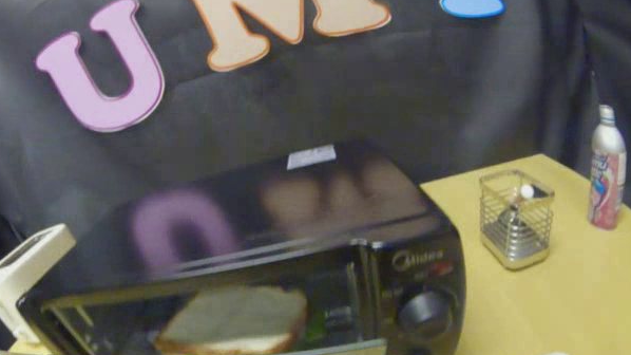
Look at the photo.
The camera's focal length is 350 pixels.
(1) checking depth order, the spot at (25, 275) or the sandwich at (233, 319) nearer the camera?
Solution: the sandwich
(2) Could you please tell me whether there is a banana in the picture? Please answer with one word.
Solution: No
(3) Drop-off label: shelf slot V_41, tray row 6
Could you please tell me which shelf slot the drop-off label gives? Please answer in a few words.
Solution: V_41
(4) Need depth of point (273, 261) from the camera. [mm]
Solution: 185 millimetres
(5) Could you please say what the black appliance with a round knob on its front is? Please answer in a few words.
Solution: A toaster oven
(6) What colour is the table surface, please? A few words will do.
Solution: Yellow
